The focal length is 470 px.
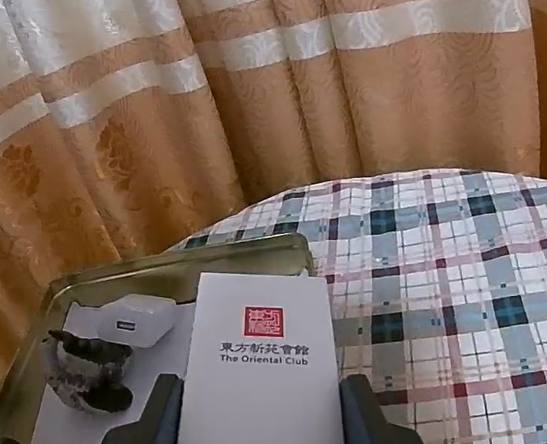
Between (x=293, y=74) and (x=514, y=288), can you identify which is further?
(x=293, y=74)

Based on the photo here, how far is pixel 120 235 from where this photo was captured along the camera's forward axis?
1.794 ft

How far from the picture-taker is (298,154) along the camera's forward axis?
0.492m

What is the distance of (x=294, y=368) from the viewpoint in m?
0.116

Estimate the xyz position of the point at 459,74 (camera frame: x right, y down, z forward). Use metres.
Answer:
(0.171, -0.139, 0.396)

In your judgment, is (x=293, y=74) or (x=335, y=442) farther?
(x=293, y=74)

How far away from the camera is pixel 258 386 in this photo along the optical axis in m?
0.111

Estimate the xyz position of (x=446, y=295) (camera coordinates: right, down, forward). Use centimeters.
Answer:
(11.6, 4.8, 29.9)

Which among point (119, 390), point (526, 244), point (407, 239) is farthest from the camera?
point (407, 239)

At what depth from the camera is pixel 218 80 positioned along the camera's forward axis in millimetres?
473

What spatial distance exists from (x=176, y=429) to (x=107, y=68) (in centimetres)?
50.3

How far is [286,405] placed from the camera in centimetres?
10.7

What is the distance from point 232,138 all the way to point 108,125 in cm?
14.4

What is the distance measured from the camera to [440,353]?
10.34 inches

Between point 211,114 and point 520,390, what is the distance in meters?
0.379

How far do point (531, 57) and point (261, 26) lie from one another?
0.810 feet

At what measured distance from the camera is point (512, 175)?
1.237ft

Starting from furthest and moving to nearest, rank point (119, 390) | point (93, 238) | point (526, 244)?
point (93, 238) > point (526, 244) > point (119, 390)

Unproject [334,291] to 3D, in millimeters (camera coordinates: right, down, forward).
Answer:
(43, 50, 333)

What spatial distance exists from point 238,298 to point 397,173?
0.320 metres

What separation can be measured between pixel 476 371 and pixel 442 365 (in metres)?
0.021

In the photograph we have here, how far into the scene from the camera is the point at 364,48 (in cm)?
39.8

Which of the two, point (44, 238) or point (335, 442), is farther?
point (44, 238)
